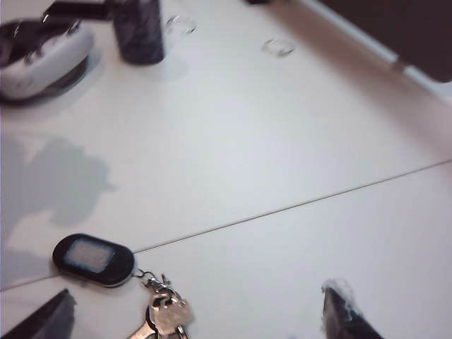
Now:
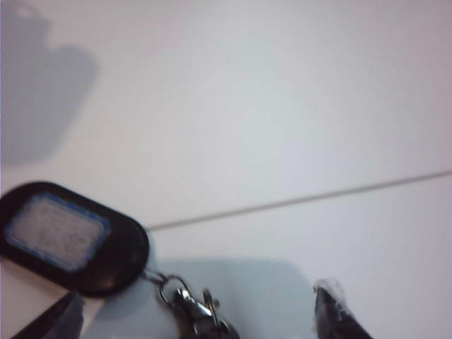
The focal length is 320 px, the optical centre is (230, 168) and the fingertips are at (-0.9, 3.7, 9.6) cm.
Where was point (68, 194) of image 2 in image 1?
[91, 238]
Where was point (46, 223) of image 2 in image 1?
[83, 252]
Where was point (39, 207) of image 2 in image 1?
[78, 245]
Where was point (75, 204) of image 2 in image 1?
[96, 242]
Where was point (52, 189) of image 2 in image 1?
[84, 236]
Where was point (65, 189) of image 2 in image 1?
[89, 236]
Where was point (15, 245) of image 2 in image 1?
[70, 264]
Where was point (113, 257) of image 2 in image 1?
[117, 264]
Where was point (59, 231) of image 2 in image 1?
[90, 255]
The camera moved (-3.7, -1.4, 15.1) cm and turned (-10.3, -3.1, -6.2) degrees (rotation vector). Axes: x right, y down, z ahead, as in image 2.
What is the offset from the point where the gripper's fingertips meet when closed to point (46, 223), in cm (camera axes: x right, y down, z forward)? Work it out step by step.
Match in image 1: (83, 252)
Lens distortion: small
Without the rotation = (83, 252) rotated by (10.3, 3.1, 6.2) degrees = (102, 177)
Parallax in x = 102 − 46 = 56 px
Pixels from centre = 102 − 230 = -128 px
Depth = (focal length × move right − pixels from centre × move ahead) ÷ parallax = (320 × (-3.7) − (-128) × 15.1) ÷ 56 = (-1184 − (-1932.8)) ÷ 56 = 748.8 ÷ 56 = 13.4 cm
Right of the camera = (x − centre x) × depth ÷ focal length = (46 − 230) × 13.4 ÷ 320 = -7.7 cm
Down from the camera = (y − centre y) × depth ÷ focal length = (223 − 168) × 13.4 ÷ 320 = 2.3 cm
Offset = (right, down, depth) − fingertips = (-7.7, 2.3, 13.4) − (-0.9, 3.7, 9.6) = (-6.8, -1.4, 3.8) cm
Between the fingers? no
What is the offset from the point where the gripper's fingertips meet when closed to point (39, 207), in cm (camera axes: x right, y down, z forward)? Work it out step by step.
Match in image 1: (78, 245)
Lens distortion: small
Without the rotation = (78, 245) rotated by (10.3, 3.1, 6.2) degrees = (98, 170)
Parallax in x = 98 − 39 = 59 px
Pixels from centre = 98 − 230 = -132 px
Depth = (focal length × move right − pixels from centre × move ahead) ÷ parallax = (320 × (-3.7) − (-132) × 15.1) ÷ 59 = (-1184 − (-1993.2)) ÷ 59 = 809.2 ÷ 59 = 13.7 cm
Right of the camera = (x − centre x) × depth ÷ focal length = (39 − 230) × 13.7 ÷ 320 = -8.2 cm
Down from the camera = (y − centre y) × depth ÷ focal length = (207 − 168) × 13.7 ÷ 320 = 1.7 cm
Offset = (right, down, depth) − fingertips = (-8.2, 1.7, 13.7) − (-0.9, 3.7, 9.6) = (-7.3, -2.0, 4.1) cm
Between the fingers? no
